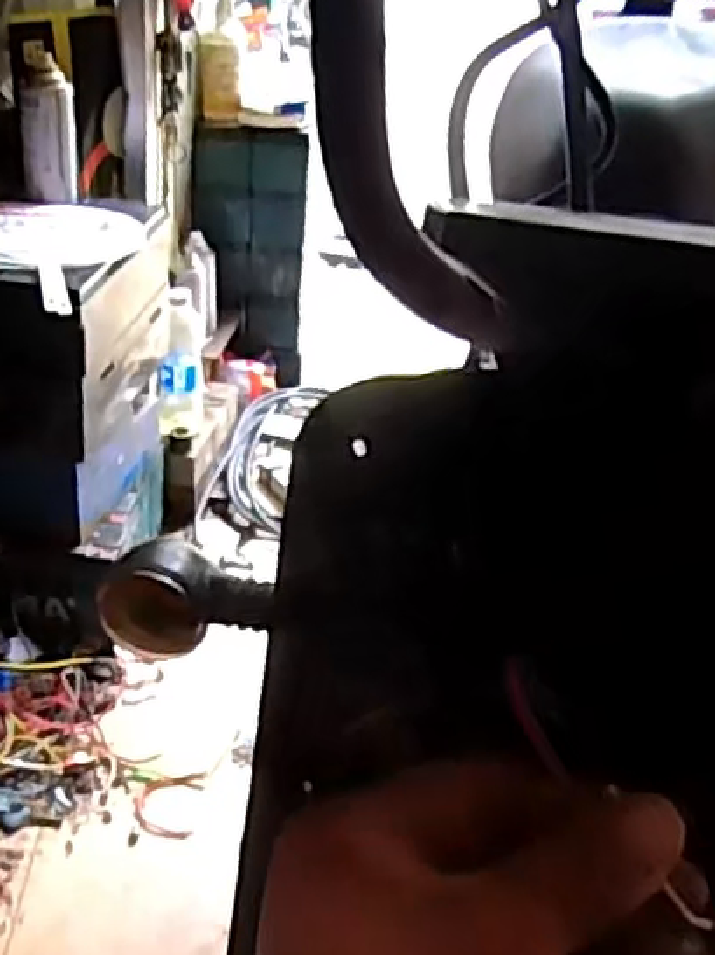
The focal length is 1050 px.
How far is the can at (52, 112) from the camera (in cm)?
126.9
